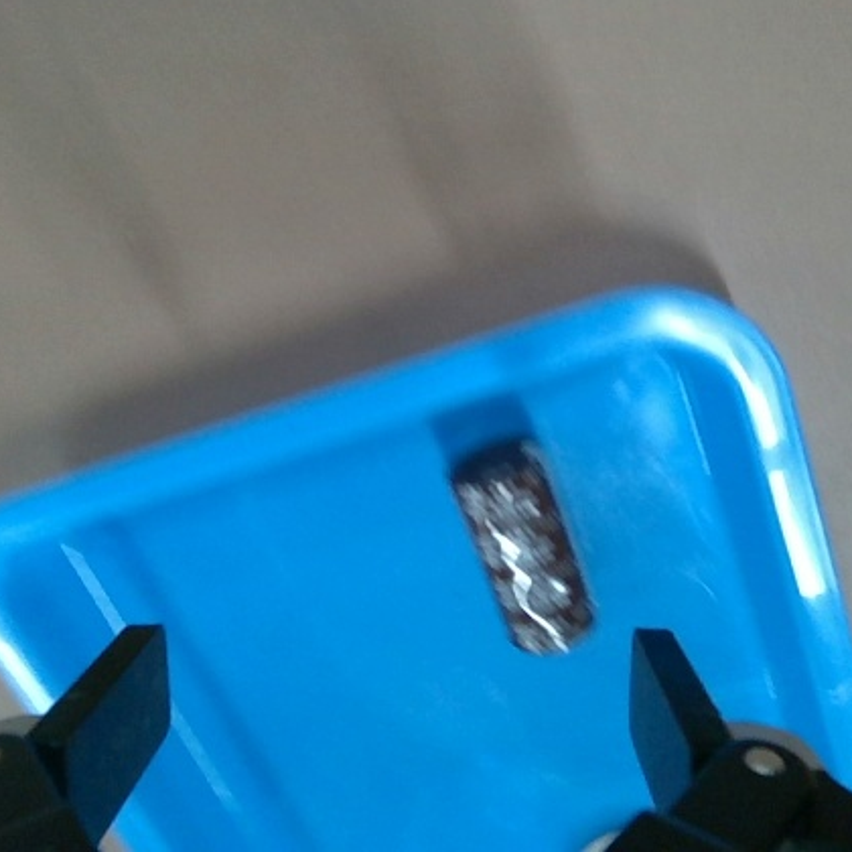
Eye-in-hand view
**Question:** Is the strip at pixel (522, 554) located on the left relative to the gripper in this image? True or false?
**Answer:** false

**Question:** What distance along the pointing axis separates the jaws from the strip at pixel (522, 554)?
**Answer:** 6.2 centimetres ahead.

